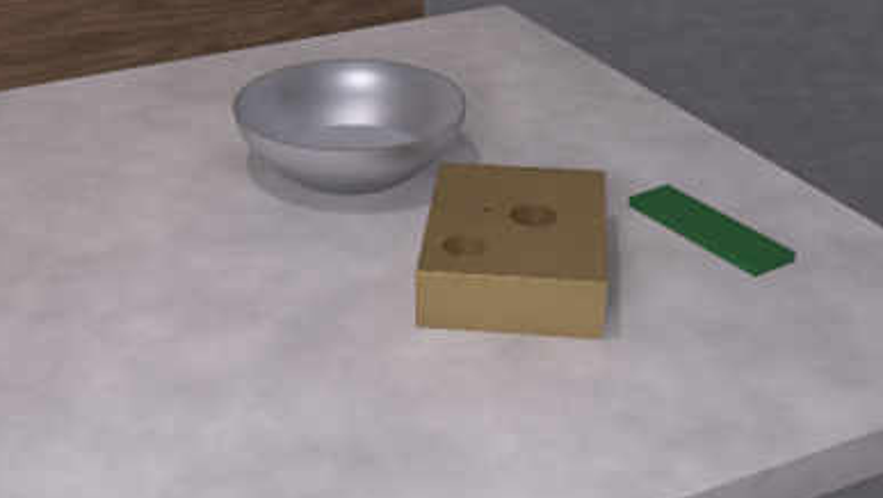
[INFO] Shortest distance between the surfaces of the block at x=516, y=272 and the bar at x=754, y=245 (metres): 0.025 m
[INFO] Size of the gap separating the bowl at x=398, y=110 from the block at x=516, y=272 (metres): 0.011 m
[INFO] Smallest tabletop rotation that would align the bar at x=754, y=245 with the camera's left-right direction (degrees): 55°
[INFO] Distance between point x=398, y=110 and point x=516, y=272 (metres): 0.228 m
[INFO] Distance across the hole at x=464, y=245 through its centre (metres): 0.022 m
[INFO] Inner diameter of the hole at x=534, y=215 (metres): 0.024 m
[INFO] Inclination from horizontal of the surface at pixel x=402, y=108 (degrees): 50°
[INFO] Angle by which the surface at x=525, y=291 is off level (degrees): 89°
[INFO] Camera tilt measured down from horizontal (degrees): 29°
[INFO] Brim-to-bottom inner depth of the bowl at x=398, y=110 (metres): 0.034 m
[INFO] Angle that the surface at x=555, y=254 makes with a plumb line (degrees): 90°
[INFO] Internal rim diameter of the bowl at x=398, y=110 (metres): 0.130 m
